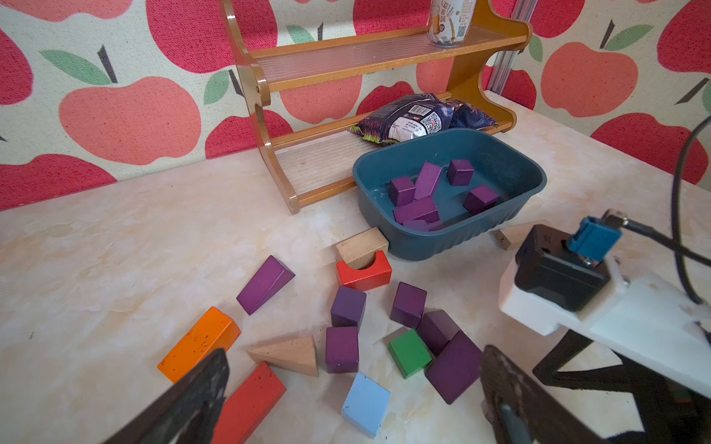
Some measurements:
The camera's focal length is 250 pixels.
- What is the up/down distance the TCP must travel in the tool frame to align with the light-blue block located at <366, 401>?
A: up 12 centimeters B: down 12 centimeters
- B: down 12 centimeters
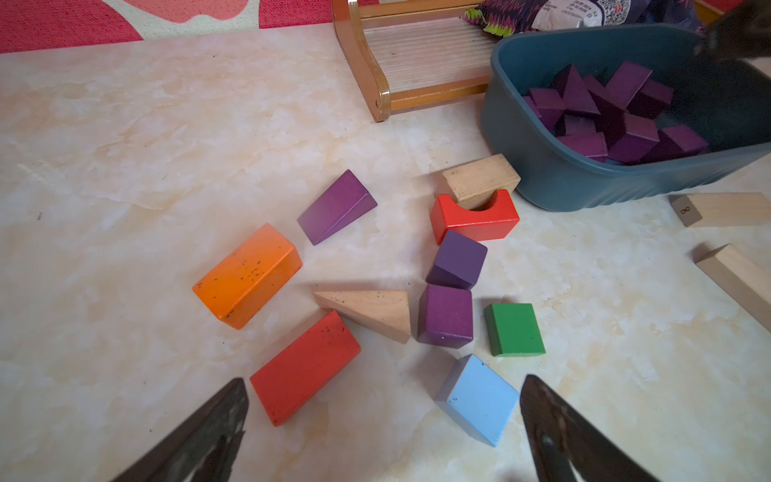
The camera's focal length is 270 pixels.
- What is the up/down distance the TCP must travel in the tool frame to align with the dark teal storage bin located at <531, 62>?
A: down 11 centimeters B: up 11 centimeters
- B: up 11 centimeters
